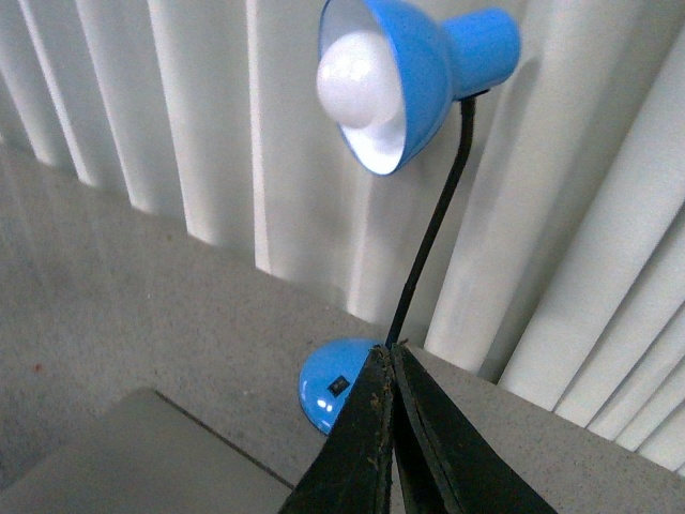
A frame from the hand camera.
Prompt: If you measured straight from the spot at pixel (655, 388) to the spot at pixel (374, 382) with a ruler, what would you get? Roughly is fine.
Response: Somewhere around 18 in.

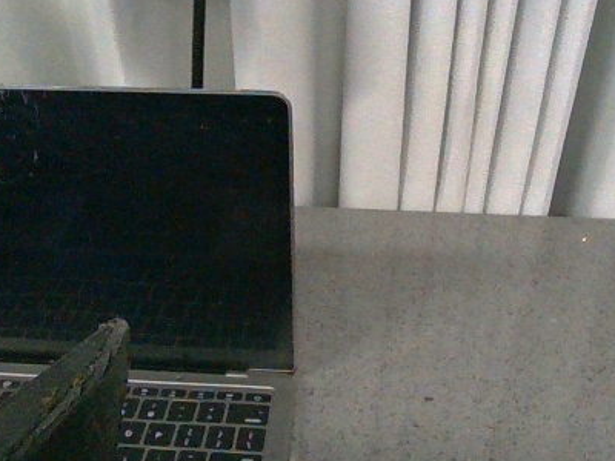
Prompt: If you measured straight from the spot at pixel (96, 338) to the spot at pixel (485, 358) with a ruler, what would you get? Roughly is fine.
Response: Somewhere around 16 in.

